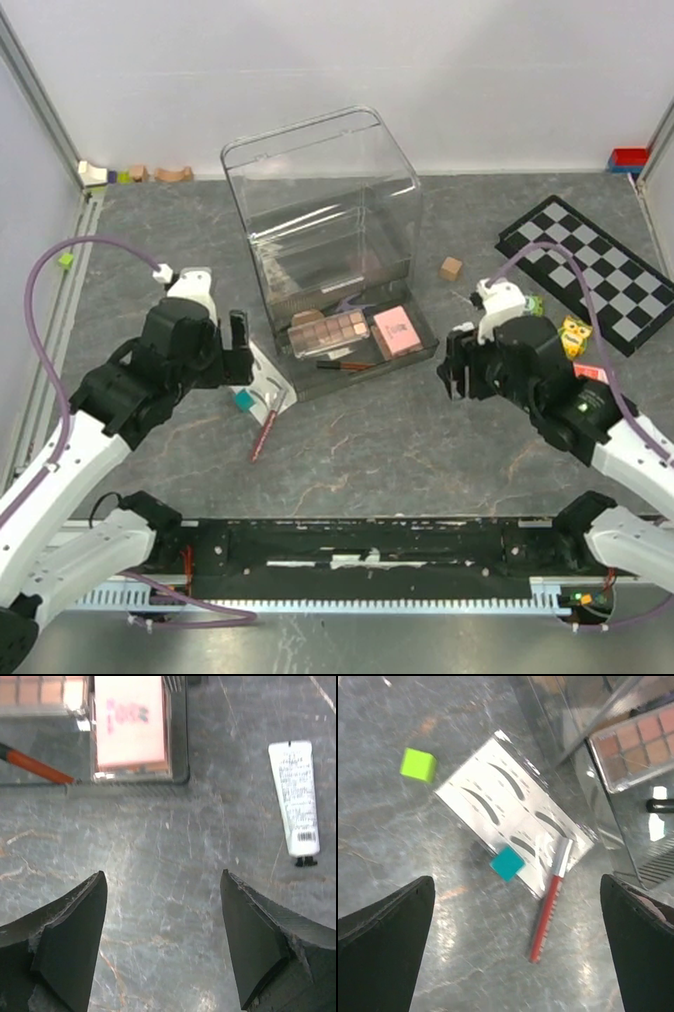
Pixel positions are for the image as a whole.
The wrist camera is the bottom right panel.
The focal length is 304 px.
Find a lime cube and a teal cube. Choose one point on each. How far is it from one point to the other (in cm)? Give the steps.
Lime cube: pixel (418, 766), depth ~ 27.6 cm
Teal cube: pixel (507, 863), depth ~ 28.6 cm
Gap across the image ~ 12.1 cm
Depth gap = 28.6 - 27.6 = 1.0 cm
Distance = sqrt(gap across the image**2 + depth gap**2) = sqrt(12.1**2 + 1.0**2) = 12.1 cm
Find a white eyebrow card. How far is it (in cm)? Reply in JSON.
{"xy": [499, 809], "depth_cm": 30.9}
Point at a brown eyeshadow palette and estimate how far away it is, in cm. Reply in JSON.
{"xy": [663, 738], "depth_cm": 26.1}
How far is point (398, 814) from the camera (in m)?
0.299
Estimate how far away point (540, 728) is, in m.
0.310
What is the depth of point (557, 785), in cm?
31.5
